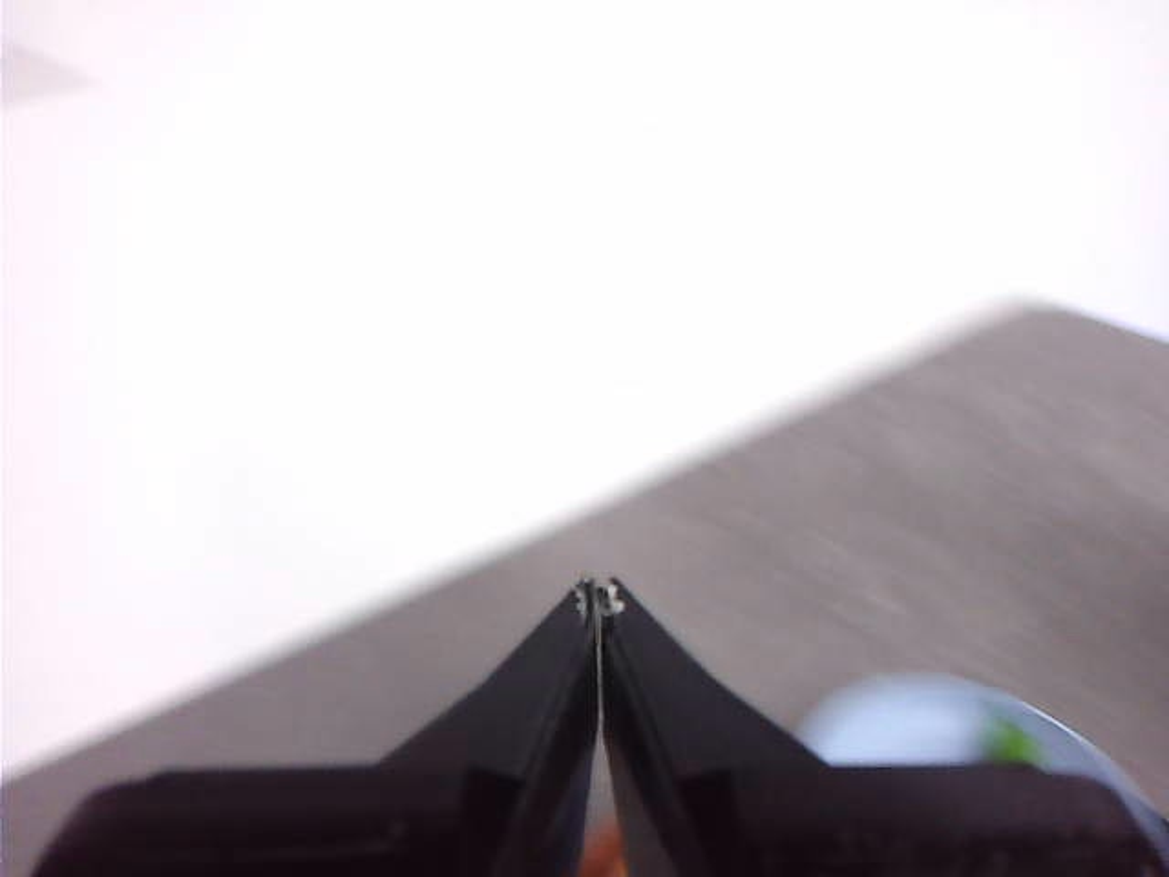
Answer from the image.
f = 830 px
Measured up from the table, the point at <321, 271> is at 0.308 m.
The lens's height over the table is 0.493 m.
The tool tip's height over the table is 0.402 m.
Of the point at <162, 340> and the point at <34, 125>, the point at <34, 125> is higher.
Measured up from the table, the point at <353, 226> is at 0.334 m.
